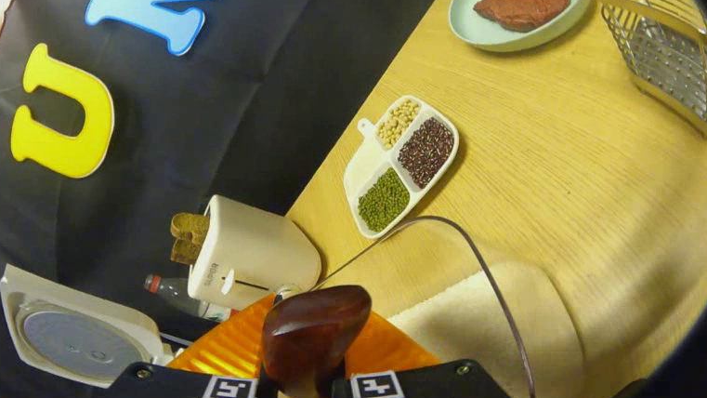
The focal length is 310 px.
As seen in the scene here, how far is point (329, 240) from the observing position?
1.361ft

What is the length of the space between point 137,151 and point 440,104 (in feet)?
1.959

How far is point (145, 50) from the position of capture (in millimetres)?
410

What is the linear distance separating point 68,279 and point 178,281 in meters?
0.704

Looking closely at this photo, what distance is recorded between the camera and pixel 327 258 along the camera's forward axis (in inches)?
15.66

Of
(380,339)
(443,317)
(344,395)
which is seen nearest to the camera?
(344,395)

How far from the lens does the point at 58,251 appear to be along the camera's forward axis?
550 millimetres

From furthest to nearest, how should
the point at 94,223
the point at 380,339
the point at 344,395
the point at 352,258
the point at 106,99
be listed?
1. the point at 94,223
2. the point at 106,99
3. the point at 352,258
4. the point at 380,339
5. the point at 344,395

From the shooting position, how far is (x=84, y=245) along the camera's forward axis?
57.4cm

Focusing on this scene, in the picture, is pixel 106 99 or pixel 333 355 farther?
pixel 106 99

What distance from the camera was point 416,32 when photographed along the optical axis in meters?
0.445

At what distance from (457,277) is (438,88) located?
25.6 cm

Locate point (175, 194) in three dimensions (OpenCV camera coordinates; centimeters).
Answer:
(-39.9, -0.3, 59.0)

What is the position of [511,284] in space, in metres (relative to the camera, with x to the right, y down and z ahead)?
(0.114, 0.069, 0.184)

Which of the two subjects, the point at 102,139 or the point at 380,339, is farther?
the point at 102,139

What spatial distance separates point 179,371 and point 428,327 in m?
0.193

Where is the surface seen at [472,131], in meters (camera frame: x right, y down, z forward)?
(0.121, -0.072, 0.276)

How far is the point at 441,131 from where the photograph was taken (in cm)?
29.3

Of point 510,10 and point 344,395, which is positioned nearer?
point 344,395

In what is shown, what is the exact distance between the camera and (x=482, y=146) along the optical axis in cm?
25.9

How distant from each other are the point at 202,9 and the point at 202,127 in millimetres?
274

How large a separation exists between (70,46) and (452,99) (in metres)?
0.752

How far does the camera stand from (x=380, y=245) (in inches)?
12.66
